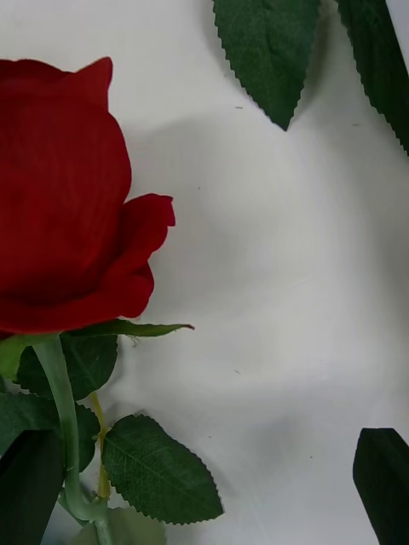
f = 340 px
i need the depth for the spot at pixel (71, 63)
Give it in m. 0.115 m
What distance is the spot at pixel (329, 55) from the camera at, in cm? 10.9 cm
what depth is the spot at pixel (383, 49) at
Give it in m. 0.100 m
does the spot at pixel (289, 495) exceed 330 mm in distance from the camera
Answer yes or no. no
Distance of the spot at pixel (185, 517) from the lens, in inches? 5.5 in
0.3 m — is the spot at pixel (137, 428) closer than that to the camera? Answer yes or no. yes
